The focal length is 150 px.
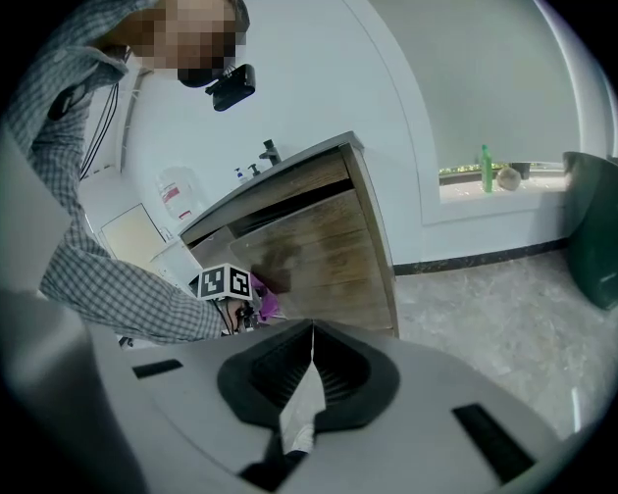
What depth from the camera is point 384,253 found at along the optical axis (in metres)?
0.291

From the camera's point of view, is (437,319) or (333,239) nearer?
(333,239)

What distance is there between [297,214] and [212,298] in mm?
227

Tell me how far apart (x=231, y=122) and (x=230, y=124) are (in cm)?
1.9

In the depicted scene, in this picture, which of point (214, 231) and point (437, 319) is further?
point (437, 319)

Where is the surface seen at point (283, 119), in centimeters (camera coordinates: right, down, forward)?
(-12.5, -63.2, 58.9)

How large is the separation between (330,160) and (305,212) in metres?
0.109

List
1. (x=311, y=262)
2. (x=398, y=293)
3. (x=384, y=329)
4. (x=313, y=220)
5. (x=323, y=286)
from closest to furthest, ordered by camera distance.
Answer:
1. (x=313, y=220)
2. (x=311, y=262)
3. (x=323, y=286)
4. (x=384, y=329)
5. (x=398, y=293)

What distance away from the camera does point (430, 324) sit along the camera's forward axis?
53.3 cm

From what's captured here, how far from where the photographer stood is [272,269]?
405 mm

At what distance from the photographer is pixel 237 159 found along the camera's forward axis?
797 mm

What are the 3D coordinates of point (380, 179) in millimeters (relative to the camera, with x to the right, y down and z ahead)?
(330, -312, 611)

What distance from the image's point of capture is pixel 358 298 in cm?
38.5

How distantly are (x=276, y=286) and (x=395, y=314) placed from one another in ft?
1.250

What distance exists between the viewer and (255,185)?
0.985ft

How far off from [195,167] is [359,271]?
1404mm

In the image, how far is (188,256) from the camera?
1.596 meters

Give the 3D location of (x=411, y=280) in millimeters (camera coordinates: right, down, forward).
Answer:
(624, 207, 783)

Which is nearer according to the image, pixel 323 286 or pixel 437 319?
pixel 323 286

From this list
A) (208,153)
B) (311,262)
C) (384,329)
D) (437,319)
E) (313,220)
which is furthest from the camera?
(208,153)

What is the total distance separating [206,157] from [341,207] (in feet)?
3.834

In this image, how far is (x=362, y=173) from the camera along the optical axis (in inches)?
8.88

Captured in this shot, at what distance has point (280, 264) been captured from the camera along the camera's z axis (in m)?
0.386
